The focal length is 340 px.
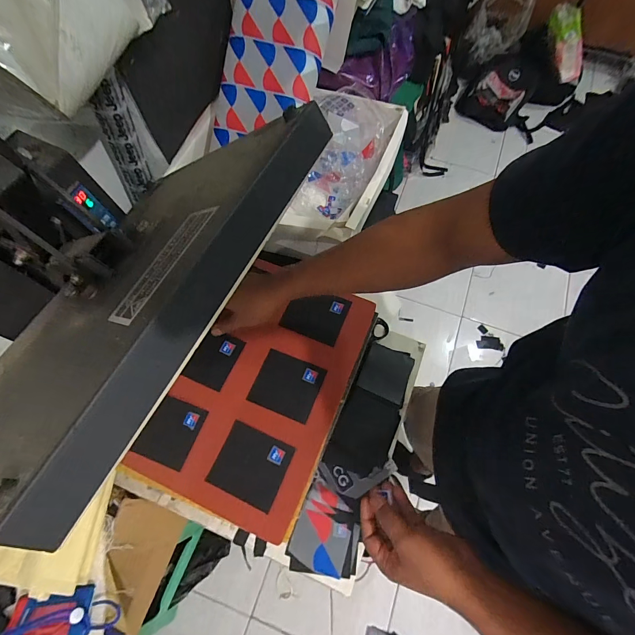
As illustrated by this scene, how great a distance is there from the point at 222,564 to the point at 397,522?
94.2cm

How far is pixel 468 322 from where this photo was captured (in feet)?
4.447

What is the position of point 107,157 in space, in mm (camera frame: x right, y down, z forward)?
(-431, -329, 695)

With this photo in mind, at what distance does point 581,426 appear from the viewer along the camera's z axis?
248 millimetres

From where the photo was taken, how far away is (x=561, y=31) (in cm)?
153.4

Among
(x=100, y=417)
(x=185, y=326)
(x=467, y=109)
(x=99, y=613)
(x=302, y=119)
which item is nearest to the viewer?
(x=100, y=417)

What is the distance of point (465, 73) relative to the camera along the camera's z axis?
1821 mm

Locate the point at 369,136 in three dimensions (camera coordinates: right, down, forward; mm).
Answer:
(121, -421, 789)

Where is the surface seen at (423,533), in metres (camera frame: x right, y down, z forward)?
(0.116, 0.237, 0.371)

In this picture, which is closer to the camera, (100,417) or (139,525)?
(100,417)

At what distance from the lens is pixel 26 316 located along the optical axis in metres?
0.497

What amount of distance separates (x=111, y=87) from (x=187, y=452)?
580 millimetres

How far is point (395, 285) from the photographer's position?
1.404ft

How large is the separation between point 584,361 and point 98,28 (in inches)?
25.29

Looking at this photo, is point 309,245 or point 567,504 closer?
point 567,504

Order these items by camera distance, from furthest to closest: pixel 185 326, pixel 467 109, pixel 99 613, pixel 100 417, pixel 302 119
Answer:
pixel 467 109, pixel 99 613, pixel 302 119, pixel 185 326, pixel 100 417

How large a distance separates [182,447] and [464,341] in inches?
46.80

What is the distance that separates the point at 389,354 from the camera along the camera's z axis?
68.2 centimetres

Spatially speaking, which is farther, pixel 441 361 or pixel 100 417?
pixel 441 361

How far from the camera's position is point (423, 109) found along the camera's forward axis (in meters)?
1.324

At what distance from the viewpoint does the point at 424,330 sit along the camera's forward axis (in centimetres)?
137.8

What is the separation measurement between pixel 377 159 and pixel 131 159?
50.3cm

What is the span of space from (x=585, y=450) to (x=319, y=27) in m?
0.780
